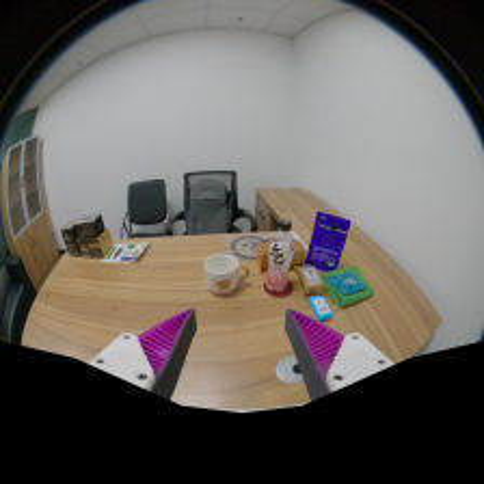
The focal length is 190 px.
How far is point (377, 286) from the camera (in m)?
0.531
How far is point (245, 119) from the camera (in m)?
1.517
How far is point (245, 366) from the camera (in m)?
0.332
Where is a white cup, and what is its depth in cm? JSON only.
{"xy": [223, 275], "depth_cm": 46.8}
